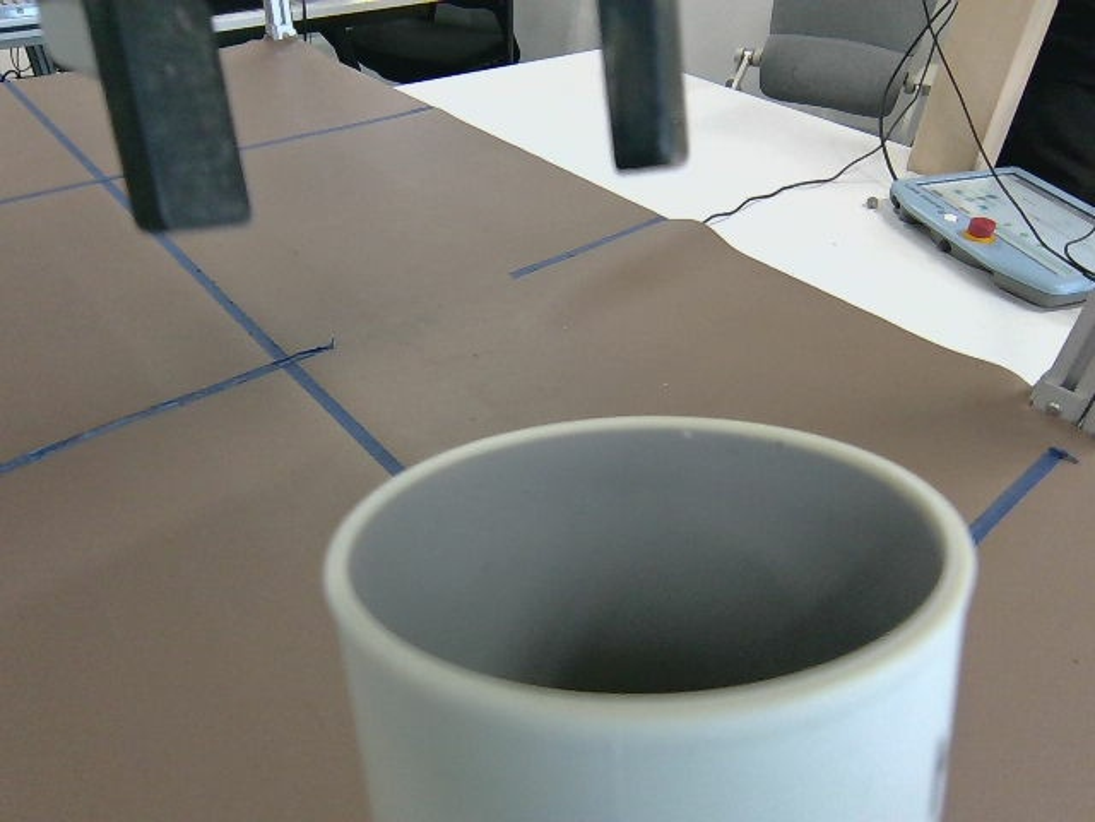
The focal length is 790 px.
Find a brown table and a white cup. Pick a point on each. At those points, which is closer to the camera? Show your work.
Brown table: pixel (187, 564), depth ≈ 42.1 cm
White cup: pixel (651, 721), depth ≈ 7.8 cm
Depths: 7.8 < 42.1
Closer to the camera: white cup
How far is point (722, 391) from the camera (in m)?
0.562
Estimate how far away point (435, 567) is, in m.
0.125
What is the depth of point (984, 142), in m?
1.093
